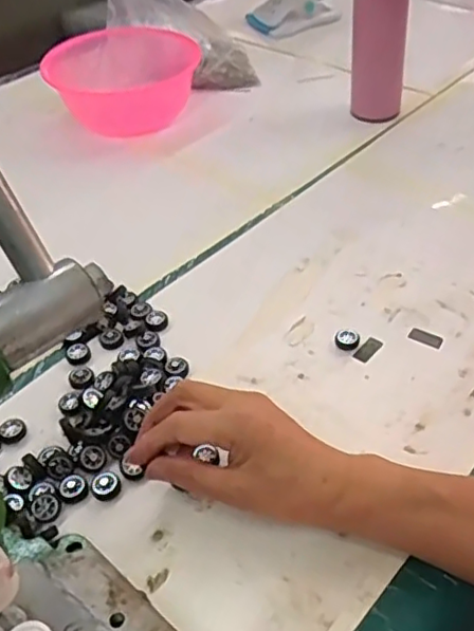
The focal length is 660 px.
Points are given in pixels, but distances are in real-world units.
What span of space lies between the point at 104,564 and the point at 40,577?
0.035m

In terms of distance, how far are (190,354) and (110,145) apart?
0.396 metres

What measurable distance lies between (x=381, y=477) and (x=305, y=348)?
16.5 centimetres

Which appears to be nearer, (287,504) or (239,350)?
(287,504)

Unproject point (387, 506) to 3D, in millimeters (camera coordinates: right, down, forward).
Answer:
(91, 115, 391)

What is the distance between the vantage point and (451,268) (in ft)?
1.971

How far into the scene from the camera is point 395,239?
651 mm

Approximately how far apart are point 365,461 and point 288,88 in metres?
0.637

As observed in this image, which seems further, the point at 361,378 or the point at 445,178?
the point at 445,178

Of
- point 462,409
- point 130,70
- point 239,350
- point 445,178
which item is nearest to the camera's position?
point 462,409

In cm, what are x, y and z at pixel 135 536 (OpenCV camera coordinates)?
(-6.6, 14.5, 43.5)

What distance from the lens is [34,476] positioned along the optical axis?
472mm

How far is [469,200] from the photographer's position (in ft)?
2.309

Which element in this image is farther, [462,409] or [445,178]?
[445,178]

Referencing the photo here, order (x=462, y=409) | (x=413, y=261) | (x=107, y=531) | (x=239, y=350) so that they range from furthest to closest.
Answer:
(x=413, y=261) → (x=239, y=350) → (x=462, y=409) → (x=107, y=531)

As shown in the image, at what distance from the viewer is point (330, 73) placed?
93.0 cm

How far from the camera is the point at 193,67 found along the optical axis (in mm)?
862

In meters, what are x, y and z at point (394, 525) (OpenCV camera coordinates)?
(0.095, 0.127, 0.391)

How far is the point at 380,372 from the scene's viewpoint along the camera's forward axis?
522 millimetres

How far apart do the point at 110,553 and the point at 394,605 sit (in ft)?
0.593

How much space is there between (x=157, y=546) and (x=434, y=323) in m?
0.293

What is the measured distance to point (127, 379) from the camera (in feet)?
1.681

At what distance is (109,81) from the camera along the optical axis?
961 mm
